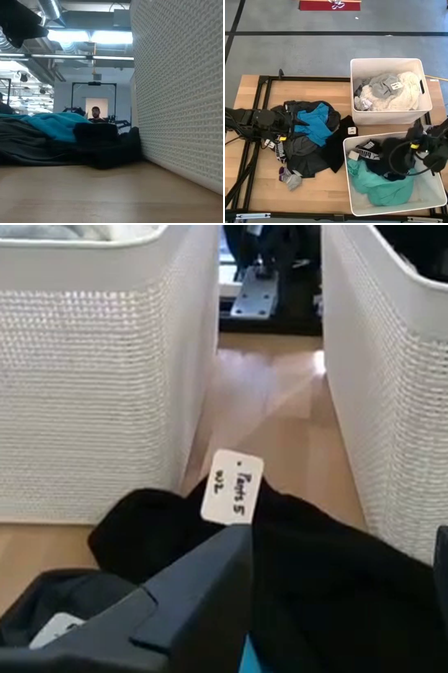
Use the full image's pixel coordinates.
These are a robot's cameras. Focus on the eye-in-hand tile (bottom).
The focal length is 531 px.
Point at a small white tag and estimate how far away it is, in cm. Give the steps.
Location: (231, 488)
Edge pixels: (207, 483), (257, 494)
Size in pixels = sqrt((257 - 207)^2 + (494 - 483)^2) = 51 px
Physical size ≈ 3.4 cm
Distance from the camera = focal length * physical size / size in pixels = 531 * 3.4 / 51 = 35.4 cm
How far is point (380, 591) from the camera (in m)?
0.338
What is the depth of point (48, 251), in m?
0.263
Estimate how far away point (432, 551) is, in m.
0.341
